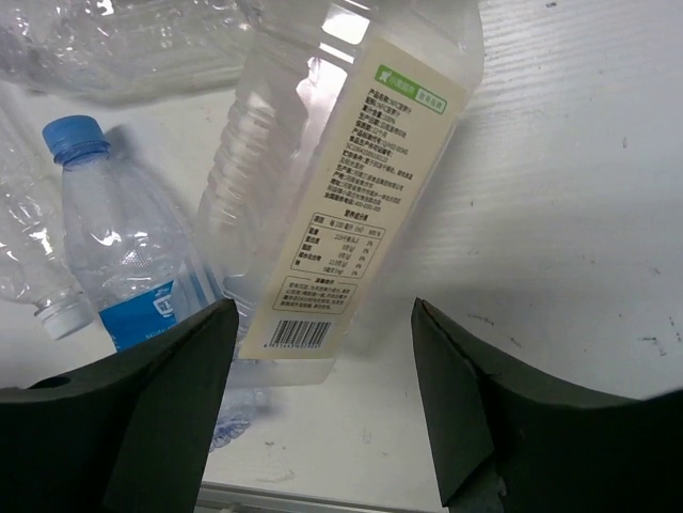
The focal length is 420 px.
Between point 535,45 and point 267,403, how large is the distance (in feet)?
0.90

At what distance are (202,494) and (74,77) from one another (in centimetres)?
33.4

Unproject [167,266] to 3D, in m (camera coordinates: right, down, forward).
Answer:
(-0.105, 0.002, 0.249)

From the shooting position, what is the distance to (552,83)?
0.658ft

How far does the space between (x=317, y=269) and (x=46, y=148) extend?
0.26 meters

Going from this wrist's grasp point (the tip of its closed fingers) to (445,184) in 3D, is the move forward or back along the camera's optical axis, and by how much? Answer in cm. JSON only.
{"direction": "forward", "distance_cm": 7.8}

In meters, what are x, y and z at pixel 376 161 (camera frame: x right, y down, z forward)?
(0.013, -0.038, 0.156)

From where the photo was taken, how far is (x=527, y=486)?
2.53 inches

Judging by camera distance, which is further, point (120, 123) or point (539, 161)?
point (120, 123)

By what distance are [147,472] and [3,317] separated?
1.270 ft

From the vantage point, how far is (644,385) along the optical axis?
0.735 ft

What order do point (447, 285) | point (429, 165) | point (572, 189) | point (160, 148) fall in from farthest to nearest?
point (160, 148) > point (447, 285) > point (572, 189) > point (429, 165)

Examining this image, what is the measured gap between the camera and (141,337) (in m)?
0.26

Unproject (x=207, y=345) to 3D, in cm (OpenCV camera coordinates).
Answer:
(-3.7, 2.3, 11.6)

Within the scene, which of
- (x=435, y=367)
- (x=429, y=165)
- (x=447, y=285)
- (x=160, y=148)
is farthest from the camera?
(x=160, y=148)

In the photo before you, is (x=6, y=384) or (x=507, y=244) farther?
(x=6, y=384)

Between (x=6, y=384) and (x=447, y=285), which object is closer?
(x=447, y=285)

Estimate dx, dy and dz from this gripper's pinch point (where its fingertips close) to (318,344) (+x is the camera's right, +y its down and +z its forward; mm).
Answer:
(-4, 20, 40)

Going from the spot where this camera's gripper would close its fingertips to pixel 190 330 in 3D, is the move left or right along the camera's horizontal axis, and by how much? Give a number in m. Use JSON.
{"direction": "left", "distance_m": 0.033}

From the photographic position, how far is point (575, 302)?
0.22m

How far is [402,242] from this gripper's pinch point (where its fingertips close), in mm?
106

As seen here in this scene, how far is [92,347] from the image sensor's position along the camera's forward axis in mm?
343

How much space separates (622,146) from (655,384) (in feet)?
0.42

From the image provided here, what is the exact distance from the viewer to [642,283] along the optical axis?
8.33 inches

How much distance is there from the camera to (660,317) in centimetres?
21.3

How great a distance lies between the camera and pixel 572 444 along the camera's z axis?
5.1 cm

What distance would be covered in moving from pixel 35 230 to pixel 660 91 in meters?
0.41
